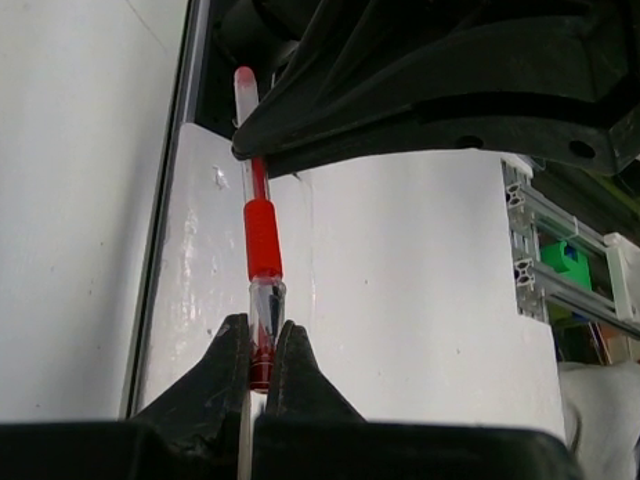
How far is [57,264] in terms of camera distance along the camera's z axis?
345 millimetres

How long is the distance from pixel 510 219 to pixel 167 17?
1.769 feet

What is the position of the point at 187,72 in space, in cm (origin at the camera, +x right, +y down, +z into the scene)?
(-11.4, -14.3, 46.7)

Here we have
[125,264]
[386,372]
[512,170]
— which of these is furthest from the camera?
[512,170]

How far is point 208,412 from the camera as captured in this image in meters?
0.08

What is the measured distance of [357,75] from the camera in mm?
175

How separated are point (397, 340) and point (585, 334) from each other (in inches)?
82.03

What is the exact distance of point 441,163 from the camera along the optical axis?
0.71 m

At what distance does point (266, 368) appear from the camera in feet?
0.41

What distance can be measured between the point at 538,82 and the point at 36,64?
362 mm

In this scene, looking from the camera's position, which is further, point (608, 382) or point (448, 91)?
point (608, 382)

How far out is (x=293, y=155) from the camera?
0.617ft

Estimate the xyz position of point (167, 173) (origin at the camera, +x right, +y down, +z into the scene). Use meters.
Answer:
(-0.123, -0.053, 0.436)

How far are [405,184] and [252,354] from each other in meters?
0.55

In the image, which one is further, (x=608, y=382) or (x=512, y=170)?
(x=608, y=382)

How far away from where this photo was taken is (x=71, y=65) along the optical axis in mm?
398

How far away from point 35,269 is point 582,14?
1.073 feet

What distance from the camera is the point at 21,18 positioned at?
0.38 metres

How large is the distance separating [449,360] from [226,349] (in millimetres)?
524

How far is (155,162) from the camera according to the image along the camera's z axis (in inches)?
16.64

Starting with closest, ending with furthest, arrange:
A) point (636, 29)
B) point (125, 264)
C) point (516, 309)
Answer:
point (636, 29)
point (125, 264)
point (516, 309)

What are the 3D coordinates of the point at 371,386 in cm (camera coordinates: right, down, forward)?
(4.8, 13.8, 50.8)

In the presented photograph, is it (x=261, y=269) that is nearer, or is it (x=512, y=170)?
(x=261, y=269)
